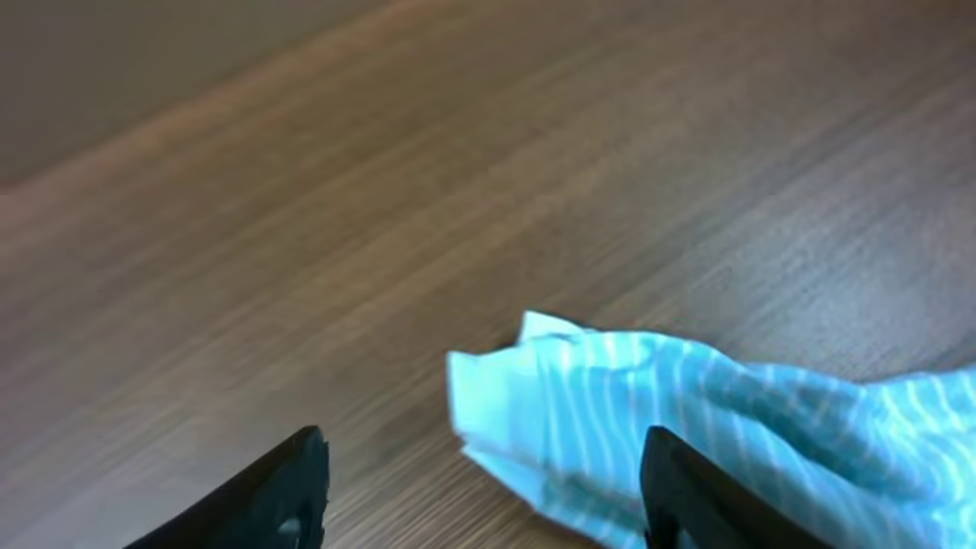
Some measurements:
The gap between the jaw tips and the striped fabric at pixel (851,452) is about 0.160 m.
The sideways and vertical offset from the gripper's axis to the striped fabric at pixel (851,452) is 0.133 m to the right and 0.064 m down.
